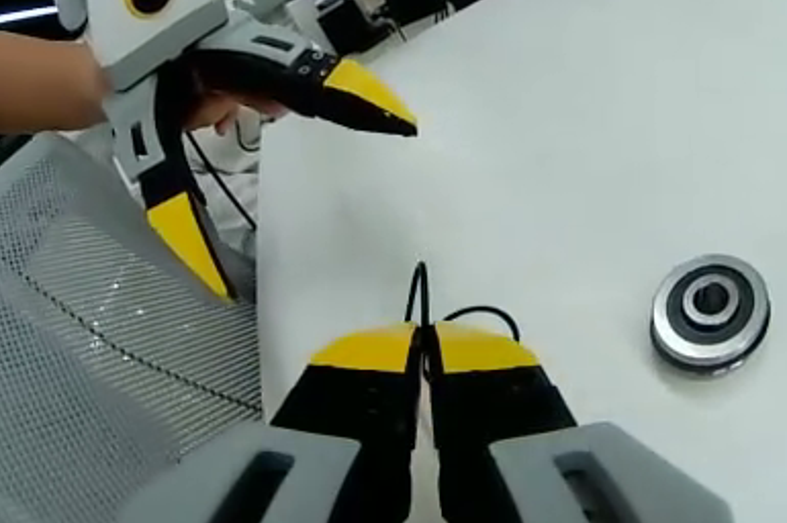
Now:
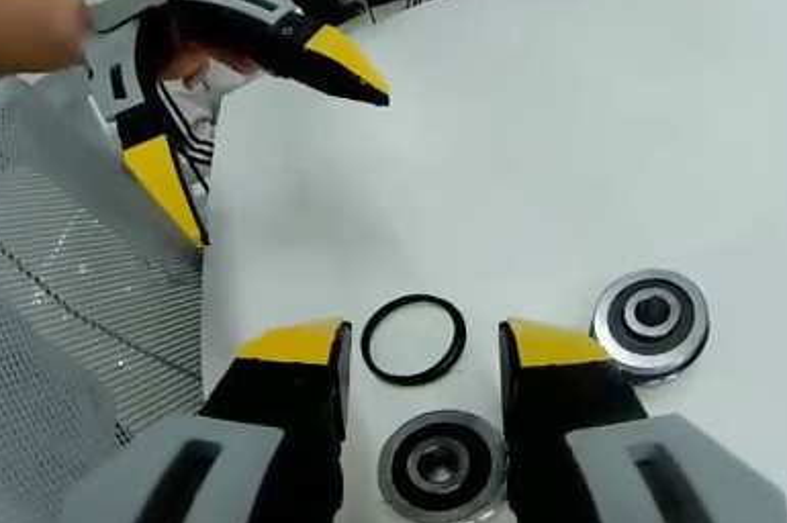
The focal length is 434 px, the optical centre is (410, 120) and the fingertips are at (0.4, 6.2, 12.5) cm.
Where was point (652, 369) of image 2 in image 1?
[715, 359]
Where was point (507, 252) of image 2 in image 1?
[558, 254]
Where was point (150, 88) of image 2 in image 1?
[172, 143]
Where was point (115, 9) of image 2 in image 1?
[130, 68]
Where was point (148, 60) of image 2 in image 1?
[170, 114]
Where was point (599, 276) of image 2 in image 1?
[654, 269]
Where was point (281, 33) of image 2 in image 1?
[298, 73]
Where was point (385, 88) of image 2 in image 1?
[411, 118]
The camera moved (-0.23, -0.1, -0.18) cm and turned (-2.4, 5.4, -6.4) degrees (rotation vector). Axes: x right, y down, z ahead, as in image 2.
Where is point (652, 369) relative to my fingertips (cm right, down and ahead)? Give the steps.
Same point in image 1: (715, 359)
Lens distortion: too large to triangulate
Estimated depth ~ 10.6 cm
Right of the camera ~ 7.7 cm
Down from the camera ~ 8.0 cm
From the fingertips = (right, down, depth) - fingertips = (7.7, 8.0, 10.6) - (0.4, 6.2, 12.5) = (7.3, 1.8, -1.9) cm
Would closing now pinch that exact spot? no
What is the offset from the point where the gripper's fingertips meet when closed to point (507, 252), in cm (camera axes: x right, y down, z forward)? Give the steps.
Same point in image 1: (558, 254)
Lens distortion: small
Without the rotation = (558, 254) rotated by (2.4, -5.4, 6.4) degrees = (498, 244)
Shift in x = 498 - 507 = -9 px, too small to triangulate
Estimated depth ~ 19.0 cm
Right of the camera ~ 4.5 cm
Down from the camera ~ 6.1 cm
From the fingertips = (right, down, depth) - fingertips = (4.5, 6.1, 19.0) - (0.4, 6.2, 12.5) = (4.1, -0.1, 6.5) cm
Would closing now pinch that exact spot? no
